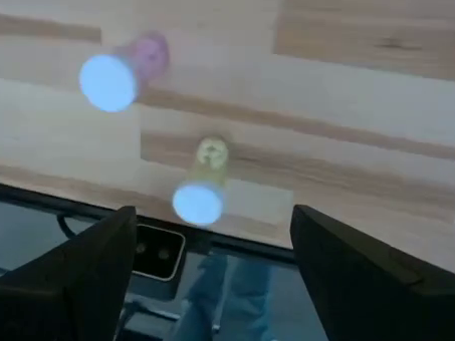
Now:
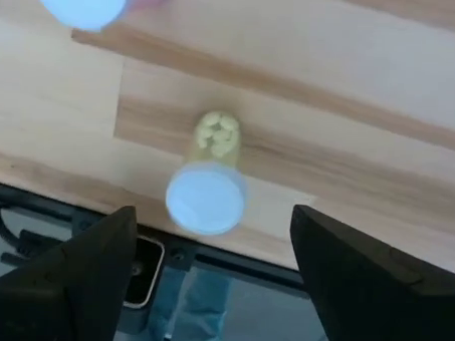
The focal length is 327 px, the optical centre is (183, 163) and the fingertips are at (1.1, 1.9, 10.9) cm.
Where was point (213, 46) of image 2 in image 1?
[203, 95]
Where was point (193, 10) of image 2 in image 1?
[186, 73]
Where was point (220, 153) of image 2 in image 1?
[215, 166]
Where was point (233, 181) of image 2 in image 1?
[212, 187]
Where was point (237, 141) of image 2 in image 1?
[226, 157]
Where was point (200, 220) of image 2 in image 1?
[195, 215]
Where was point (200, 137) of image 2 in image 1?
[200, 156]
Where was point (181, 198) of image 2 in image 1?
[182, 200]
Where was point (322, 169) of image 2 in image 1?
[293, 171]
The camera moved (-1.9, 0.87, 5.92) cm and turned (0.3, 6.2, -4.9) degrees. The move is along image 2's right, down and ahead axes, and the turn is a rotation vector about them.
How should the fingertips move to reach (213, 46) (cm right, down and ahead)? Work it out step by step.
Same point in image 1: (203, 95)
Lens distortion: small
With the camera's turn undone = (203, 95) rotated by (-0.3, -6.2, 4.9) degrees = (173, 97)
Disparity in y = 97 - 46 = 51 px
Pixels from centre = 97 - 163 = -66 px
Depth = (focal length × move down - pixels from centre × move ahead) / disparity = (327 × 0.87 - (-66) × 5.92) / 51 = (284.49 - (-390.72)) / 51 = 675.21 / 51 = 13.2 cm
Right of the camera = (x - centre x) × depth / focal length = (213 - 183) × 13.2 / 327 = 1.2 cm
Down from the camera = (y - centre y) × depth / focal length = (46 - 163) × 13.2 / 327 = -4.7 cm
From the fingertips = (right, down, depth) - fingertips = (1.2, -4.7, 13.2) - (1.1, 1.9, 10.9) = (0.1, -6.6, 2.3) cm
Is that point where the fingertips would close? no
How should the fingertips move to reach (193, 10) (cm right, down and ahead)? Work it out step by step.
Same point in image 1: (186, 73)
Lens distortion: small
With the camera's turn undone = (186, 73) rotated by (-0.3, -6.2, 4.9) degrees = (158, 74)
Disparity in y = 74 - 10 = 64 px
Pixels from centre = 74 - 163 = -89 px
Depth = (focal length × move down - pixels from centre × move ahead) / disparity = (327 × 0.87 - (-89) × 5.92) / 64 = (284.49 - (-526.88)) / 64 = 811.37 / 64 = 12.7 cm
Right of the camera = (x - centre x) × depth / focal length = (193 - 183) × 12.7 / 327 = 0.4 cm
Down from the camera = (y - centre y) × depth / focal length = (10 - 163) × 12.7 / 327 = -5.9 cm
From the fingertips = (right, down, depth) - fingertips = (0.4, -5.9, 12.7) - (1.1, 1.9, 10.9) = (-0.7, -7.8, 1.8) cm
Is that point where the fingertips would close? no
